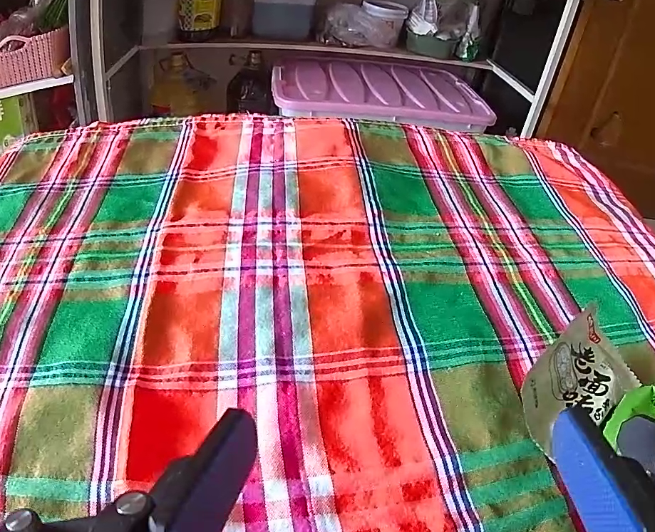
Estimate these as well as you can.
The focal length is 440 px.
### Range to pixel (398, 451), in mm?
159 mm

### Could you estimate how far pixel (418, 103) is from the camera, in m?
0.949 m

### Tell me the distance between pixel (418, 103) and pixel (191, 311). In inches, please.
34.9 in

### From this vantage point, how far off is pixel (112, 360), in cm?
17.6 cm

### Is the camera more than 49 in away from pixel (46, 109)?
No

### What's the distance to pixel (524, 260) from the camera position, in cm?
25.5 cm

